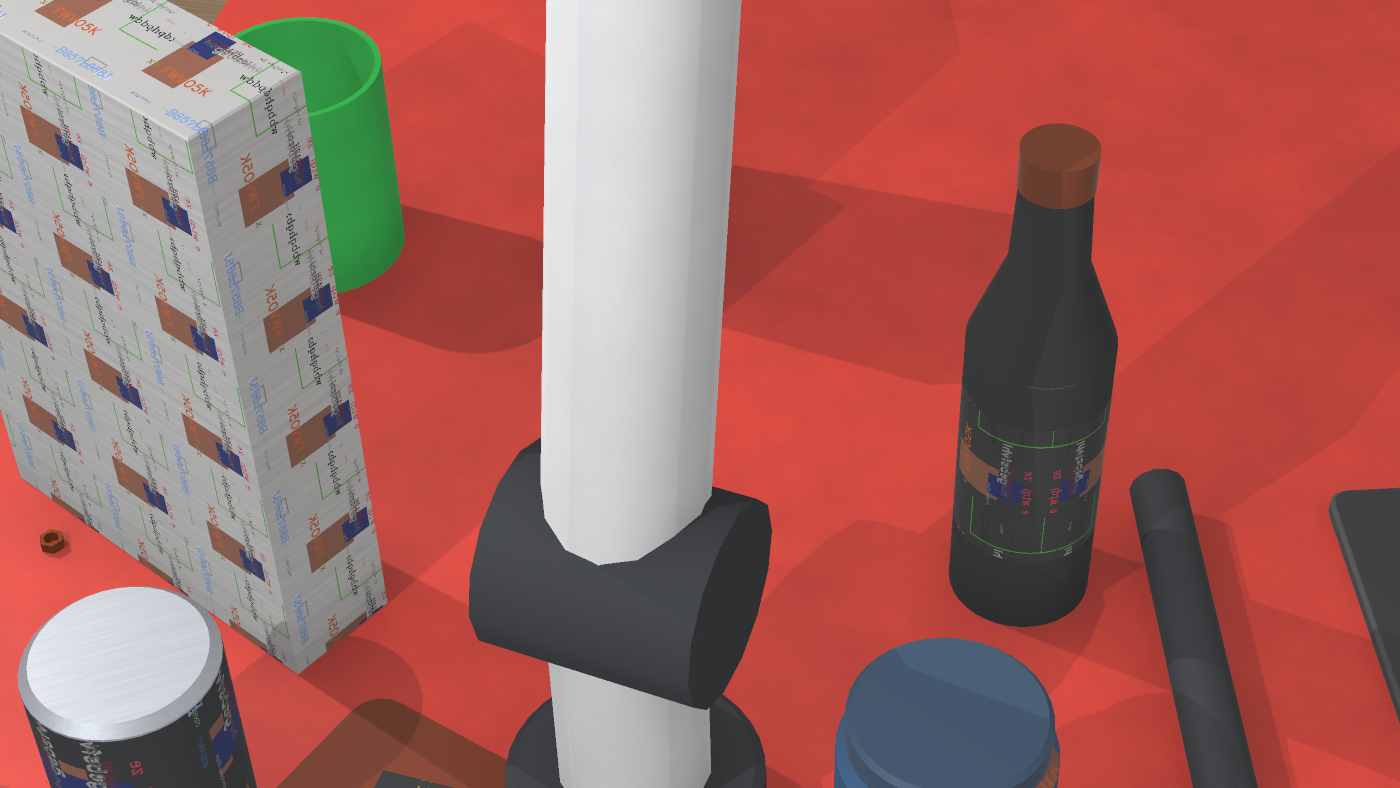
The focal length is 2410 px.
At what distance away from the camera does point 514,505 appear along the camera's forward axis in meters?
0.832

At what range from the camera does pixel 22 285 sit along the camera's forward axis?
0.982 meters

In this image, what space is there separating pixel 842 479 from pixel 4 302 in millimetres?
373

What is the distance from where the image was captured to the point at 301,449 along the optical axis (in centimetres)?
94.6

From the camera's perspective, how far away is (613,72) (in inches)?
28.19

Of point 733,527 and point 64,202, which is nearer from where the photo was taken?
point 733,527

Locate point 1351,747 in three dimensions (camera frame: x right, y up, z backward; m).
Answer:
(0.263, -0.143, -0.972)

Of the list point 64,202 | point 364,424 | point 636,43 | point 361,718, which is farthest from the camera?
point 364,424

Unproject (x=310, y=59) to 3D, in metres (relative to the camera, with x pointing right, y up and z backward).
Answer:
(-0.193, 0.166, -1.195)

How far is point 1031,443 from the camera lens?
0.950m

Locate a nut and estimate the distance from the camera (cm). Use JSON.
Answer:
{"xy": [52, 537], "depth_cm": 107.1}

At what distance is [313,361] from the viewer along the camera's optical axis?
3.043 ft

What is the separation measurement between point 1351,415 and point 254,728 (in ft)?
1.694

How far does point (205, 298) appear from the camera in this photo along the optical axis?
2.881 feet

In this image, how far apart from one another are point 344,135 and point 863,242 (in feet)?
0.872

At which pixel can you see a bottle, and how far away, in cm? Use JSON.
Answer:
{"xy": [1035, 398], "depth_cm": 93.3}

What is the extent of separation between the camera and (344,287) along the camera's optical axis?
46.96 inches

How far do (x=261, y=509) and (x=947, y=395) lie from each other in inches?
13.59

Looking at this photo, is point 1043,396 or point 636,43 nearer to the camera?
point 636,43
